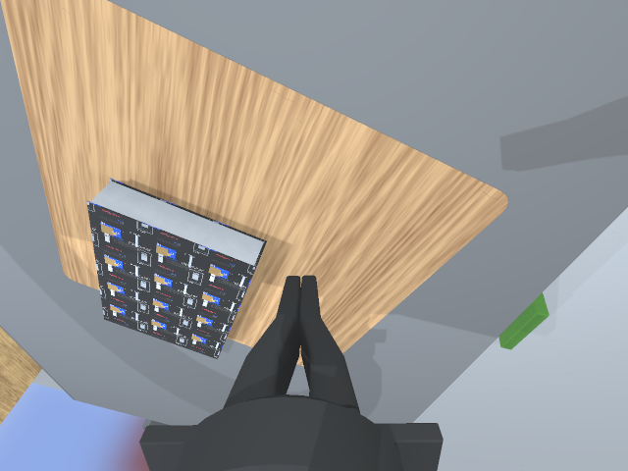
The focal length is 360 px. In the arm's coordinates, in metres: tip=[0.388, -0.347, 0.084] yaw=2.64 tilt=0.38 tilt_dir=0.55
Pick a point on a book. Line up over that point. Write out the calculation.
Book: pixel (169, 268)
Spot straight below the gripper: (339, 155)
Offset right in the picture ~ -0.157 m
Offset up in the picture ~ -0.119 m
Picture right, in the arm's axes = (cos(yaw), sin(yaw)) = (cos(2.64), sin(2.64)) = (-0.877, 0.481)
Picture up, in the arm's axes = (-sin(yaw), cos(yaw)) = (-0.481, -0.877)
Move = offset right * picture right + offset up * picture up = -0.157 * (-0.877, 0.481) + (-0.119) * (-0.481, -0.877) = (0.195, 0.029) m
Target = tip + move = (0.388, -0.347) + (0.195, 0.029) = (0.583, -0.318) m
Distance to move = sqrt(0.195**2 + 0.029**2) = 0.197 m
Already lined up (within 0.02 m)? 0.197 >= 0.02, so no
